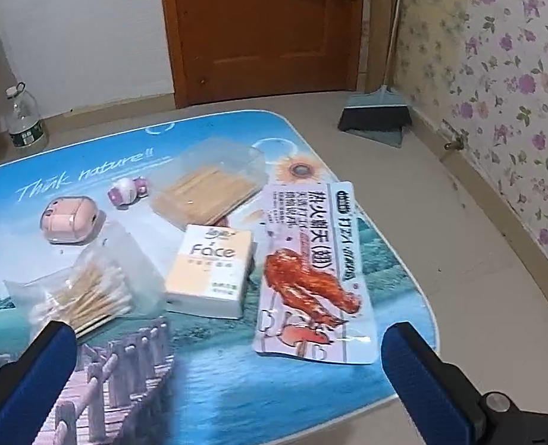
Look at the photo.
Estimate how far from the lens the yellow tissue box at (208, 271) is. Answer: around 221 mm
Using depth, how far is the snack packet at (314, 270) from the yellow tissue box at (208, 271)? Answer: around 72 mm
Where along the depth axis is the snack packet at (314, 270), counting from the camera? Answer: around 245 mm
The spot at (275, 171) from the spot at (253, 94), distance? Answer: around 1445 mm
